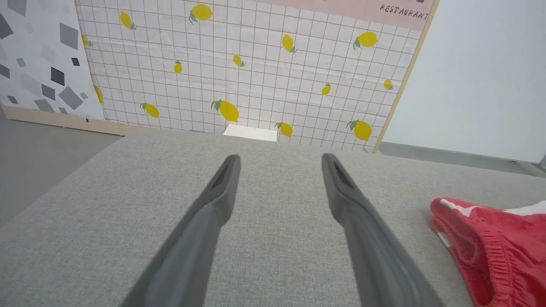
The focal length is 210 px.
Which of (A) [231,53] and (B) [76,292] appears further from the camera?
(A) [231,53]

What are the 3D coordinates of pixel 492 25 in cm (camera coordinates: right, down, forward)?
(93.1, -50.8, 81.8)

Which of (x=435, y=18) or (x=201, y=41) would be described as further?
(x=435, y=18)

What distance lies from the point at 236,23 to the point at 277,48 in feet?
0.546

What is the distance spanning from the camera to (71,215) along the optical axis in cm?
22.2

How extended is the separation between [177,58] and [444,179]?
2.929 feet

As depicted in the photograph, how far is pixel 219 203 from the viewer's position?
0.081 m

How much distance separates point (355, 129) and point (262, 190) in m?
0.744

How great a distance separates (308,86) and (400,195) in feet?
2.000

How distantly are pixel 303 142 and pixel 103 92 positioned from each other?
0.901 meters

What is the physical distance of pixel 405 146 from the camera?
1.133 metres

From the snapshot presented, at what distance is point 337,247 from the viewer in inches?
8.60

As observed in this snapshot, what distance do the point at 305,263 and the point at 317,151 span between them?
242 mm

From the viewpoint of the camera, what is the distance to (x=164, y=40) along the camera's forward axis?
29.89 inches

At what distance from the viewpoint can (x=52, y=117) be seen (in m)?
0.959

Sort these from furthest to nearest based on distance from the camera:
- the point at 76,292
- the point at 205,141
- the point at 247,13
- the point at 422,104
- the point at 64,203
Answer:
the point at 422,104
the point at 247,13
the point at 205,141
the point at 64,203
the point at 76,292

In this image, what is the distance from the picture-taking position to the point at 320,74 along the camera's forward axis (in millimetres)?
802

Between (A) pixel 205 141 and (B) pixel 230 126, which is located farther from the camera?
(B) pixel 230 126

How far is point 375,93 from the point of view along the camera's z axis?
82.7cm

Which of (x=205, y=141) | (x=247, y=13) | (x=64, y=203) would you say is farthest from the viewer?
(x=247, y=13)

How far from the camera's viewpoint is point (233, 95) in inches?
33.85

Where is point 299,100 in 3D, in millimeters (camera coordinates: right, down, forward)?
(112, -185, 858)

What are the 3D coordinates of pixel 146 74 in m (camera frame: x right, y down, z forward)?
(-0.507, -0.287, 0.827)
